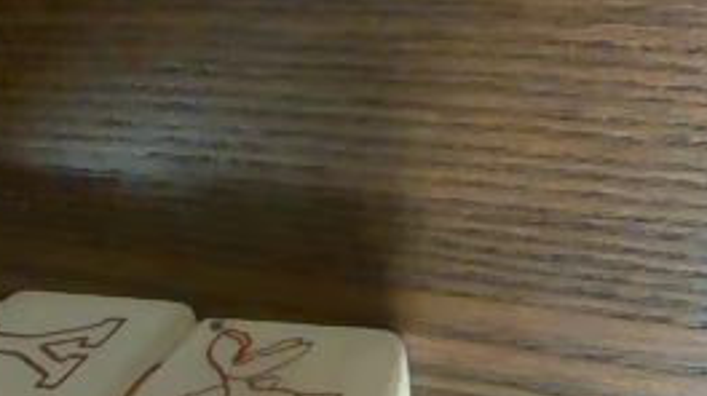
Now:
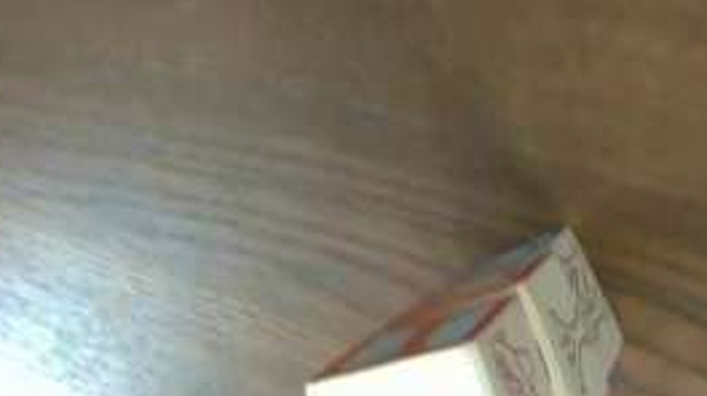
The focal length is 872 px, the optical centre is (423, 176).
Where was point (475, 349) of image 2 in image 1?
moved
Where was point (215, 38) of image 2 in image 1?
out of view
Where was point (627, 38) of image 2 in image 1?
out of view
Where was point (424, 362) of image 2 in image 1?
moved
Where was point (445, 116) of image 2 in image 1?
out of view
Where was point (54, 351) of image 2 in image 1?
out of view
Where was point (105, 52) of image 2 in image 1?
out of view
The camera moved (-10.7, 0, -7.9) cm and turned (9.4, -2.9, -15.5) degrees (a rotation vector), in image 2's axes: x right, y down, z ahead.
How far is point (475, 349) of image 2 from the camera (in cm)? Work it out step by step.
In image 1: it moved, so can't triangulate
Depth by eye ≈ 12.5 cm
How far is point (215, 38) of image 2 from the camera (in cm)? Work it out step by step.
In image 1: out of view, so can't triangulate
Depth by eye ≈ 23.5 cm
